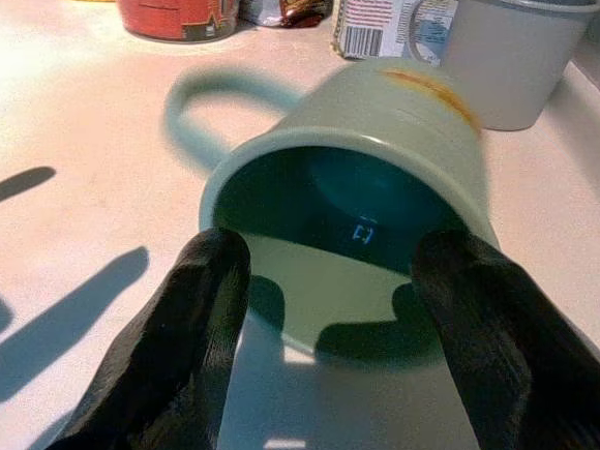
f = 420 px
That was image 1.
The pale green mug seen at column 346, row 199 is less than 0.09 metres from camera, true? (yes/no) no
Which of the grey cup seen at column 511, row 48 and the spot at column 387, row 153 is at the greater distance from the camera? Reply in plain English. My answer is the grey cup seen at column 511, row 48.
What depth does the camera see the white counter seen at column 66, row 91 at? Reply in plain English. I'd say 0.272 metres.
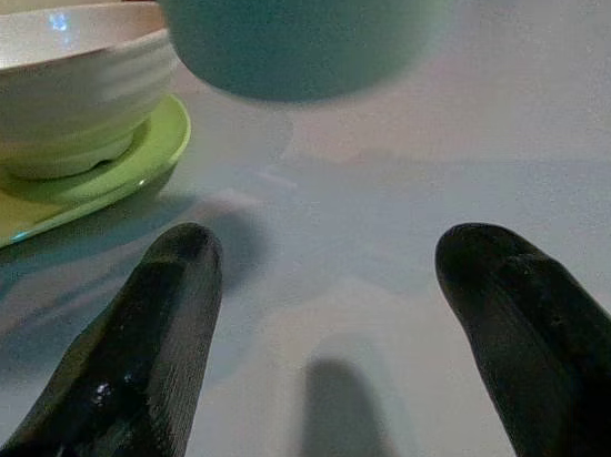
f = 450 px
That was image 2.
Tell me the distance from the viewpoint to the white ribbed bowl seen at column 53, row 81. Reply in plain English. It's roughly 0.172 metres from the lens.
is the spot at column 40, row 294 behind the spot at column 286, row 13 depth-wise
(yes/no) yes
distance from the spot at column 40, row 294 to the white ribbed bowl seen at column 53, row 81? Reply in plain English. Best guess: 0.085 metres.
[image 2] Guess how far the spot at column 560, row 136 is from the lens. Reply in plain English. 0.250 metres.
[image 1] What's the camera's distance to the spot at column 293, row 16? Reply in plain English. 0.411 metres or so.
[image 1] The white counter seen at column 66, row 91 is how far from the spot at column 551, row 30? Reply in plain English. Just about 0.305 metres.
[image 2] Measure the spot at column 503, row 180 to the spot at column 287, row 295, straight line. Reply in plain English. Looks like 0.127 metres.
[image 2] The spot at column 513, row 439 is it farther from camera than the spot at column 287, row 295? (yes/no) no
